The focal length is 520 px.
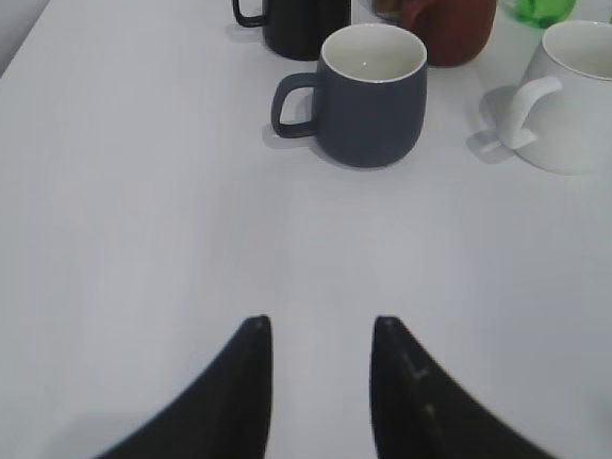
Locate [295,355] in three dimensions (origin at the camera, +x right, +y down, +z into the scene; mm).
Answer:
(-6, 74, 311)

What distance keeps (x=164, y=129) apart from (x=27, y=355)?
0.692ft

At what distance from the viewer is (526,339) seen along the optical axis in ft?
1.042

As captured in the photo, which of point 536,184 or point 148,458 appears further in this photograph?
point 536,184

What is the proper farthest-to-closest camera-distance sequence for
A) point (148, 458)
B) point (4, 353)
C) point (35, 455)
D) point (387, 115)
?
point (387, 115) → point (4, 353) → point (35, 455) → point (148, 458)

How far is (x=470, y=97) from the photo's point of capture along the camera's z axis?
1.556ft

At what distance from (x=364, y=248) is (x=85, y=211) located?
20.4 centimetres

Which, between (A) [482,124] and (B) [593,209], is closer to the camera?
(B) [593,209]

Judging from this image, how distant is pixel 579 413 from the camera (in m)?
0.289

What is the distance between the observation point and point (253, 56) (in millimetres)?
517

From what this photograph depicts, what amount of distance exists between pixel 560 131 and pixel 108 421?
0.356 meters

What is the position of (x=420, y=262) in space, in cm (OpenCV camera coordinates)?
(7.8, 2.2, 35.4)

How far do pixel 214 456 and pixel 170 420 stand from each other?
0.013 metres

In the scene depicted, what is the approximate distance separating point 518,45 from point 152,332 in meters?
0.452

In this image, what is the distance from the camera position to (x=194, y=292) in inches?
13.34

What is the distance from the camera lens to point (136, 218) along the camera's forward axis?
1.244 ft

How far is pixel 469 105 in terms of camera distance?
466 millimetres

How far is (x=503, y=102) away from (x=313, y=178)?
198 millimetres

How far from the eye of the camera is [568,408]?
0.291 m

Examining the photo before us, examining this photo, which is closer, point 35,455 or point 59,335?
point 35,455

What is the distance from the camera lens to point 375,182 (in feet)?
1.323

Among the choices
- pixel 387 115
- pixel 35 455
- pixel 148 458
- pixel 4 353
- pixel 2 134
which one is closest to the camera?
pixel 148 458

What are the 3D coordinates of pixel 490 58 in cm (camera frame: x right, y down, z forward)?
(18.3, -17.0, 51.8)
